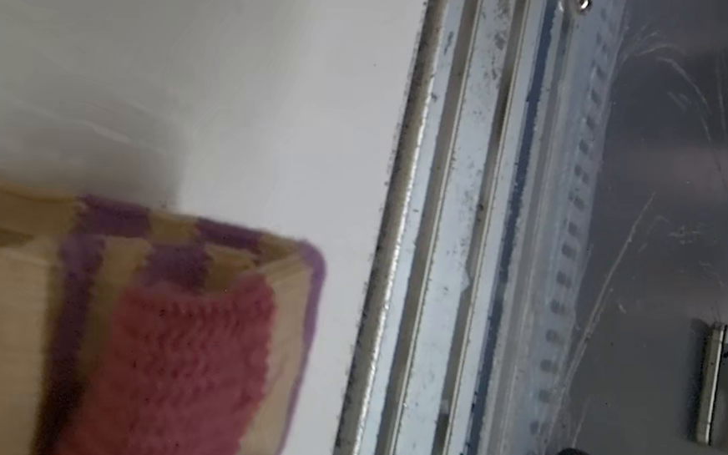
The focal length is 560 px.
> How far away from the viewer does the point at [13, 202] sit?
81 millimeters
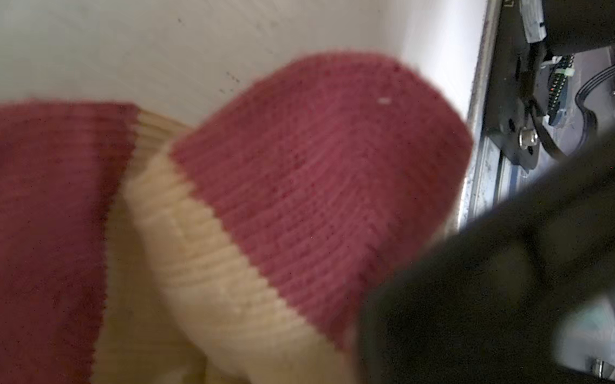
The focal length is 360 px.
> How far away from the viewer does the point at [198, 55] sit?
96 millimeters
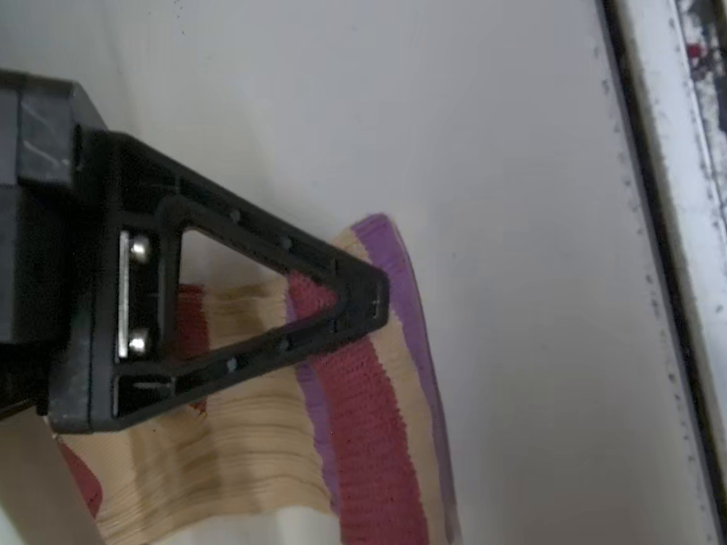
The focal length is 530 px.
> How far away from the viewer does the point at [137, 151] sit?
123 millimeters
